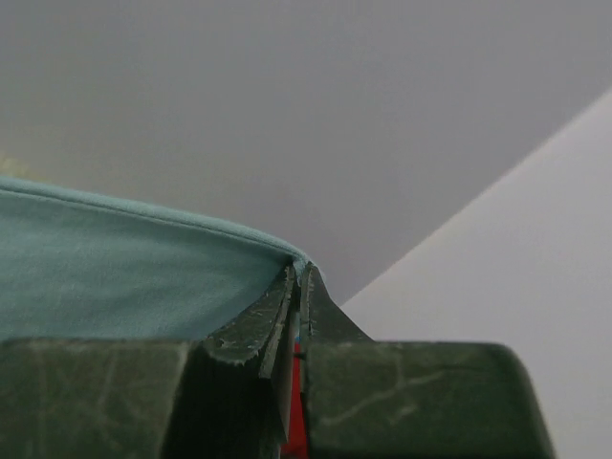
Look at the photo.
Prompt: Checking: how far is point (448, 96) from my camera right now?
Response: I'd estimate 51.7 centimetres.

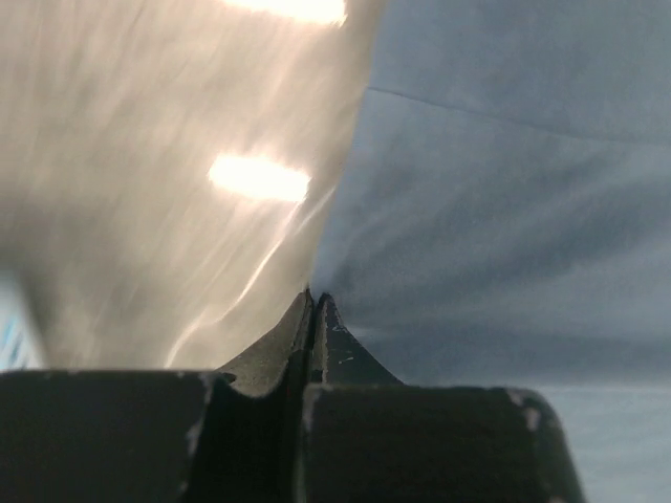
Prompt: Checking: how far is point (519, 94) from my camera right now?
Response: I'd estimate 11.6 centimetres.

